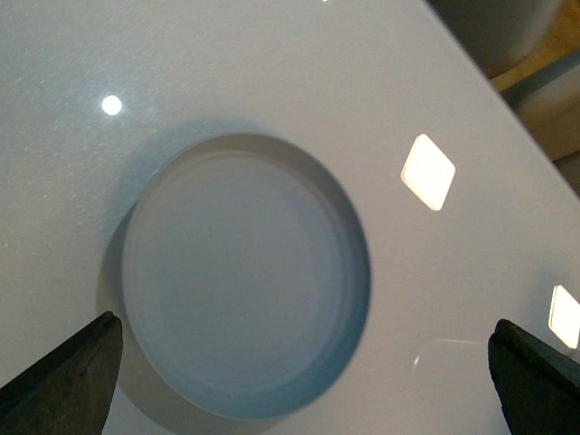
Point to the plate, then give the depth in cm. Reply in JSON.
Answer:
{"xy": [242, 281], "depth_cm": 32.5}

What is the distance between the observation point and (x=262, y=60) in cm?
38.4

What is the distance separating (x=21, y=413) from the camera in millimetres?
64

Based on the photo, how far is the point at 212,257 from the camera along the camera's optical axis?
31.5 cm

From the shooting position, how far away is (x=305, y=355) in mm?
345

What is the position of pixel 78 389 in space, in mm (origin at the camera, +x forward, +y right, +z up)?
(77, -38, -31)

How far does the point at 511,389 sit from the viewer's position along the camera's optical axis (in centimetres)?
9.3

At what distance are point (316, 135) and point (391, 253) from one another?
0.129 m

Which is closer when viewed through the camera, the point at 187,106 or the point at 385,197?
the point at 187,106

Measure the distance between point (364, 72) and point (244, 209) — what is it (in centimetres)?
21.3

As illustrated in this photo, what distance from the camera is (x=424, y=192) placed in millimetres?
472

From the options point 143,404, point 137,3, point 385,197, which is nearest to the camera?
point 143,404

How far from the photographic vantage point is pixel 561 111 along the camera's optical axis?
68.4 cm

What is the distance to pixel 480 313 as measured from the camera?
0.484 m

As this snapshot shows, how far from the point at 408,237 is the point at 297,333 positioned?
0.532 feet

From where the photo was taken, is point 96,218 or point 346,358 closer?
point 96,218

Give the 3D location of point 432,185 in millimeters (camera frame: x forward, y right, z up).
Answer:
(483, 150, 34)

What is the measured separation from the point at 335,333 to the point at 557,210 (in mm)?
431
